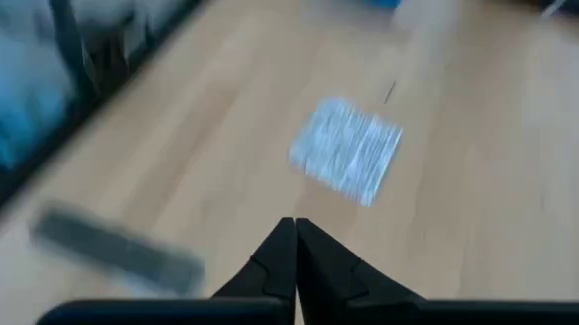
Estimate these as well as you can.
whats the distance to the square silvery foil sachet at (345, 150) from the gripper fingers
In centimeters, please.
roughly 20.4 cm
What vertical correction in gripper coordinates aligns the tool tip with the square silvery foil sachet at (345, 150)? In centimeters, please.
2.5 cm down
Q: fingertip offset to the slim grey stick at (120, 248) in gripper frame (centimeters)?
11.6 cm to the left / 7.4 cm down / 10.4 cm forward
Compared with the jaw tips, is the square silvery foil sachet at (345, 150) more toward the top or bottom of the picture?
top
